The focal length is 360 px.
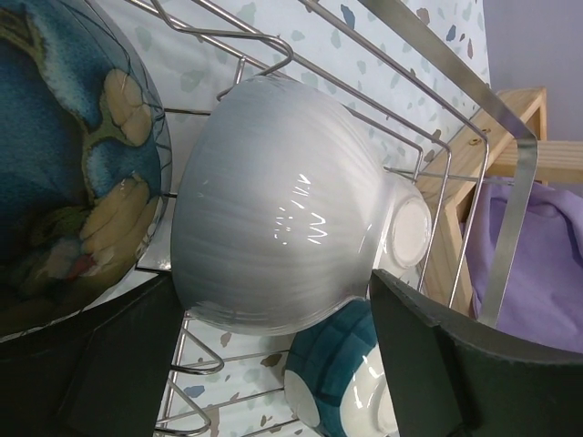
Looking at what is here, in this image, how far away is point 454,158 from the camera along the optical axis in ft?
1.21

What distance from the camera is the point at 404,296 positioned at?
112 millimetres

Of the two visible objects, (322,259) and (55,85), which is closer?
(55,85)

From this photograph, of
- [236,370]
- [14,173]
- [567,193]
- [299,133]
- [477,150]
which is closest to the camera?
[14,173]

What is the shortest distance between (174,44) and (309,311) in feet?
0.54

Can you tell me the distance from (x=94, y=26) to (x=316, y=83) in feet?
0.64

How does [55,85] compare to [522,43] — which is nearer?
[55,85]

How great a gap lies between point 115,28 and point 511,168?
368mm

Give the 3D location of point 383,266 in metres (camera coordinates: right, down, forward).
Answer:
(0.061, 0.032, 0.249)

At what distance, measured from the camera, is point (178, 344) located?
0.23 m

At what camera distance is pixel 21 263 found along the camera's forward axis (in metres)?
0.07

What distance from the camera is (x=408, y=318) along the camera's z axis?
0.10 m

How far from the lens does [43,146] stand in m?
0.07

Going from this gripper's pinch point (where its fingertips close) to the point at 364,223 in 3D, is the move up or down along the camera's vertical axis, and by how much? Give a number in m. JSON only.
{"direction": "up", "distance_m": 0.024}

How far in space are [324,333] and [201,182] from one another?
16.8cm

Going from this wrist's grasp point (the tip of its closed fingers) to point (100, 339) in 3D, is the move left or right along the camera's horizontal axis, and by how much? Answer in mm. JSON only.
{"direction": "left", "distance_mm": 40}

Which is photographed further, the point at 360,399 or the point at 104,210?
the point at 360,399

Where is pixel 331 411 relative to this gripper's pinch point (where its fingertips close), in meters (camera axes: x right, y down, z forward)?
(0.030, 0.097, 0.077)

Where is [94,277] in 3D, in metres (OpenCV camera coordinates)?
(-0.051, 0.014, 0.089)

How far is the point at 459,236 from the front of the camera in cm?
34.0

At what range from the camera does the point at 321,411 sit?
0.23m

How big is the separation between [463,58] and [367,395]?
1.189 ft

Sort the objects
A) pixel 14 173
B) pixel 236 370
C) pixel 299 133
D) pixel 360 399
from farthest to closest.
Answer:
pixel 236 370 > pixel 360 399 > pixel 299 133 > pixel 14 173

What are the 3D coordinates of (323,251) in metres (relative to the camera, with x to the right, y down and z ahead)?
(0.009, 0.010, 0.122)

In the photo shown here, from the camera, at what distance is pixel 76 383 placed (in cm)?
7.6

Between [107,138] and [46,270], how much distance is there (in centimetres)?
3.2

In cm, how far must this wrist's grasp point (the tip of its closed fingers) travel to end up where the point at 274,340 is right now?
15.0
